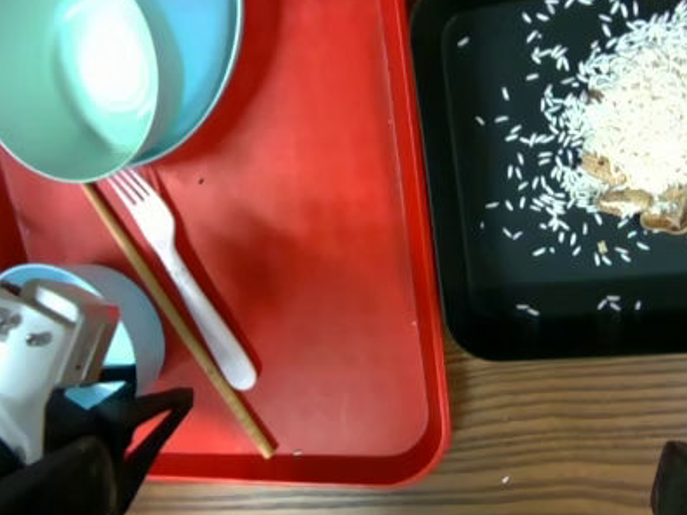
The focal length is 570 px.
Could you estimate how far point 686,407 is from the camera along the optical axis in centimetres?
30.1

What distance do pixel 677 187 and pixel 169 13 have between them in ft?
0.912

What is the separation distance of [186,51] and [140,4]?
3.8 centimetres

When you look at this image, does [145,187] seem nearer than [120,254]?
Yes

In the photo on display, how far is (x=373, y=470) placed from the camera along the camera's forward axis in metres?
0.358

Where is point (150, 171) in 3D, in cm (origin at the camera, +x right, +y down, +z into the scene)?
(-11.9, -5.3, 35.9)

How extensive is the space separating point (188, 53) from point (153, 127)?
5.0cm

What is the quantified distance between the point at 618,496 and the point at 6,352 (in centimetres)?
33.3

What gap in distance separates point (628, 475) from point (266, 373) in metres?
0.230

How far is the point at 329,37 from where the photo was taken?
30.6 centimetres

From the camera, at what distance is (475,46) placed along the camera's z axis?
28.5 cm

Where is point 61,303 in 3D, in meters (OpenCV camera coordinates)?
(-0.123, 0.020, 0.255)

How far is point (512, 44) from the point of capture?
0.280 meters

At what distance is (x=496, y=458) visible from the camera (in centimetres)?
34.2

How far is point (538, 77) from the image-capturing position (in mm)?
279

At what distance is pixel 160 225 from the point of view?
0.359 m

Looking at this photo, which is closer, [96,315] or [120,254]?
[96,315]

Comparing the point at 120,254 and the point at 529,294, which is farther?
the point at 120,254

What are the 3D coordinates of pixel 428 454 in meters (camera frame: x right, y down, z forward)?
(0.052, 0.120, 0.340)

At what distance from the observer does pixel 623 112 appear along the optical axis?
0.266m

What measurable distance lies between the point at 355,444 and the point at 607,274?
189mm

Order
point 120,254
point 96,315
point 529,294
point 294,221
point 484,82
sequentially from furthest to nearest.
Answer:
1. point 120,254
2. point 294,221
3. point 529,294
4. point 484,82
5. point 96,315

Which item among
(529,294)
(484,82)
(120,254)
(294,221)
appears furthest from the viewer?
(120,254)
